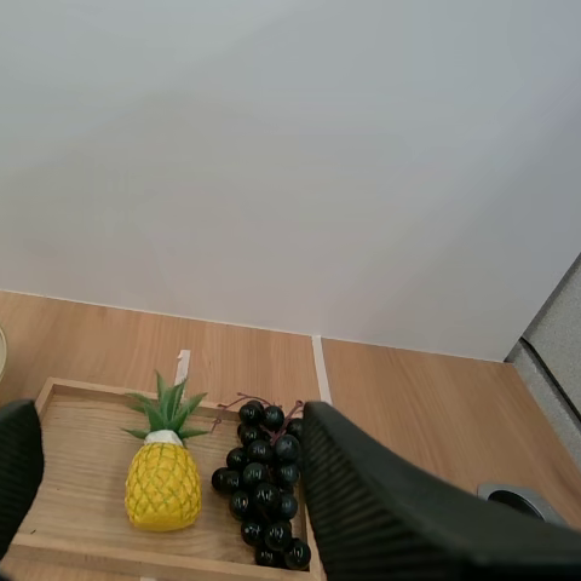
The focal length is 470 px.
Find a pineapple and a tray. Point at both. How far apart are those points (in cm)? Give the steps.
Pineapple: at (164, 481), depth ≈ 35.0 cm
Tray: at (78, 525), depth ≈ 37.0 cm
Offset in the image plane ≈ 8.4 cm
Depth offset = 37.0 - 35.0 = 2.0 cm
Total distance = √(offset in the image plane² + depth offset²) = √(8.4² + 2.0²) = 8.6 cm
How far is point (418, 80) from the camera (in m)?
0.421
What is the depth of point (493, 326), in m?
0.591
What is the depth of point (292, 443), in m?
0.391
